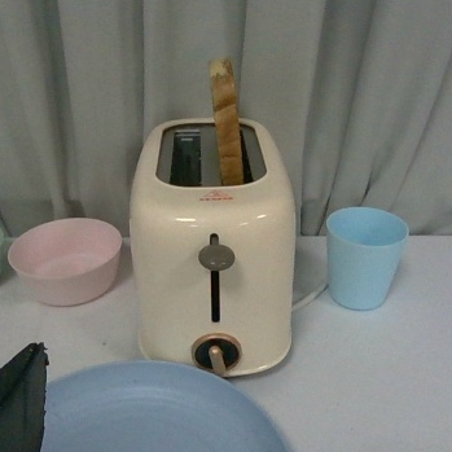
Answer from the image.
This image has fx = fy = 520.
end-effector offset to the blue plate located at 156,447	left 3.7 centimetres; down 25.5 centimetres; forward 16.9 centimetres
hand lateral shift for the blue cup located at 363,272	right 14.8 centimetres
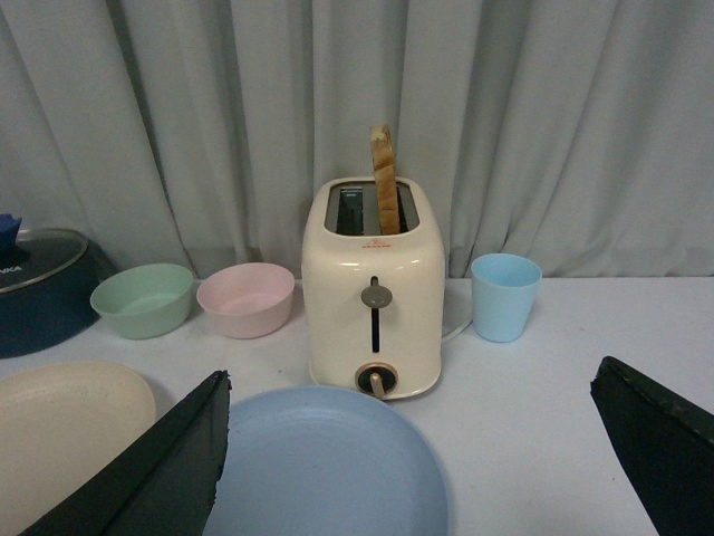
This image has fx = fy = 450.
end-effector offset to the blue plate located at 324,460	left 3.7 centimetres; down 25.4 centimetres; forward 16.9 centimetres
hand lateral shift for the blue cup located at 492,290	right 13.5 centimetres
